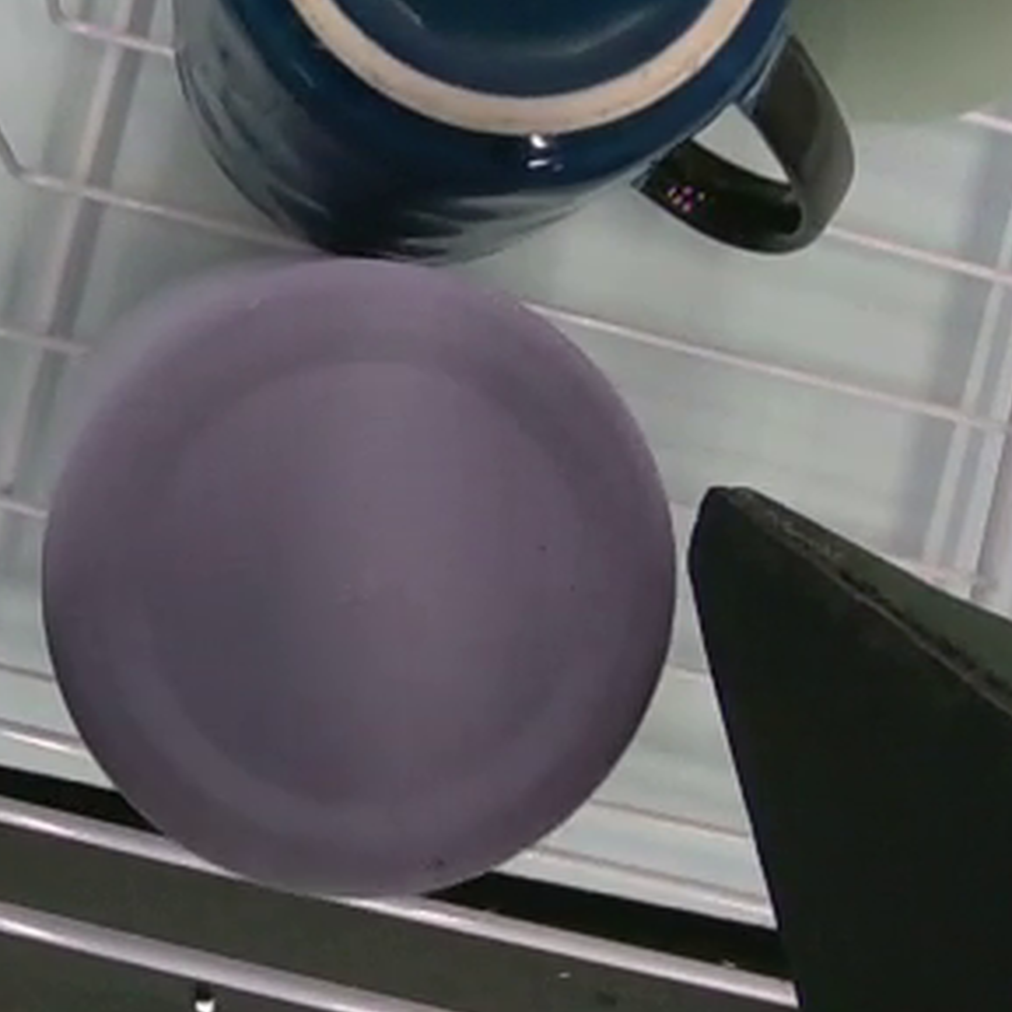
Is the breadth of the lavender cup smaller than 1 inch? No.
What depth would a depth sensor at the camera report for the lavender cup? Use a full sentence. Seen from the camera, the lavender cup lies at a depth of 5.0 inches.
